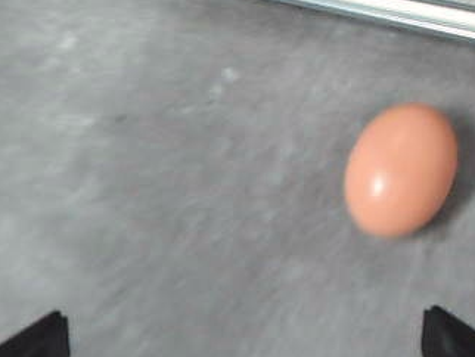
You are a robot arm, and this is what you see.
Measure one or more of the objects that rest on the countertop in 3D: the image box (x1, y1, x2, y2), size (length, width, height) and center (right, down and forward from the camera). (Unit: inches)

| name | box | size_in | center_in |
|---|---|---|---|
| brown egg | [344, 103, 457, 236] | [2.2, 1.6, 1.4] | [2.8, 0.0, 11.0] |

